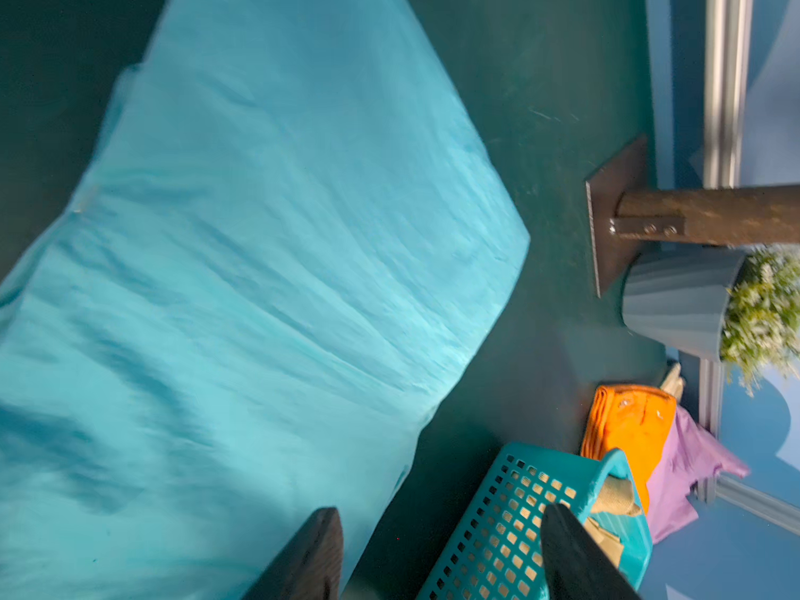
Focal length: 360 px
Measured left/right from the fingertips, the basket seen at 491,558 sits 4 centimetres to the right.
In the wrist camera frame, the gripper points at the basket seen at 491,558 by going down.
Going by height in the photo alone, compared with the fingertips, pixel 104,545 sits lower.
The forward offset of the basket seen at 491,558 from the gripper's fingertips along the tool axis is 11 centimetres.
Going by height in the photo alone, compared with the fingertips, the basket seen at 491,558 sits lower.
